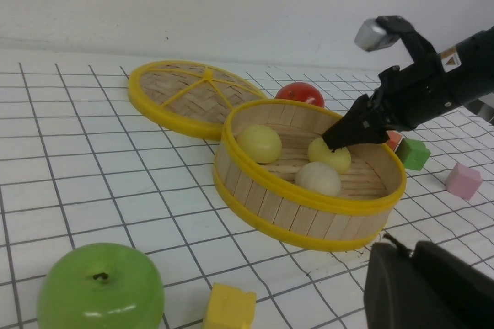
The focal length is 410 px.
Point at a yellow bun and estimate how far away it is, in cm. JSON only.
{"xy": [336, 159], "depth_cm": 48.6}
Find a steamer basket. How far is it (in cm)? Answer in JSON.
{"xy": [318, 222], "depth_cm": 40.8}
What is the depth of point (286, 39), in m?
0.86
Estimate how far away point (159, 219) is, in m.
0.41
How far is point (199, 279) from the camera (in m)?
0.36
